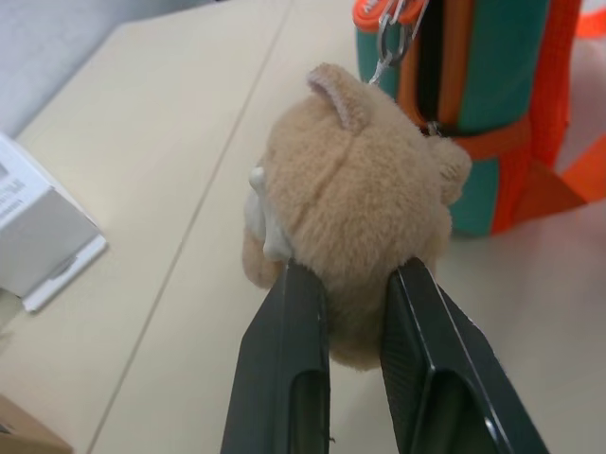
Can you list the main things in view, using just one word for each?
Toy, gripper, tabletop, clasp, box.
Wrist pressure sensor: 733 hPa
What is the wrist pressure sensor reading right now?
733 hPa
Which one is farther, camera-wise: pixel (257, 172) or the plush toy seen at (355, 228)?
pixel (257, 172)
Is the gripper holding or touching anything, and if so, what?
A light brown plush toy.
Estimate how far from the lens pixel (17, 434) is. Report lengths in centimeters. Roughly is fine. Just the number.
22
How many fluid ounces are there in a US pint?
16 US fluid ounces
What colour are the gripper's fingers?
The gripper's fingers are black.
